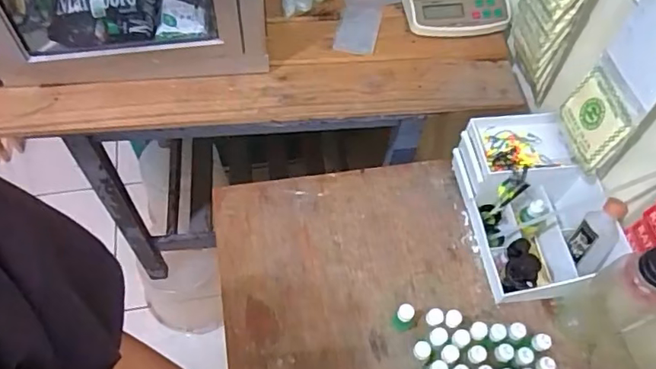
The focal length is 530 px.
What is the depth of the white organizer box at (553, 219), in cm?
69.5
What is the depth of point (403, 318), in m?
0.632
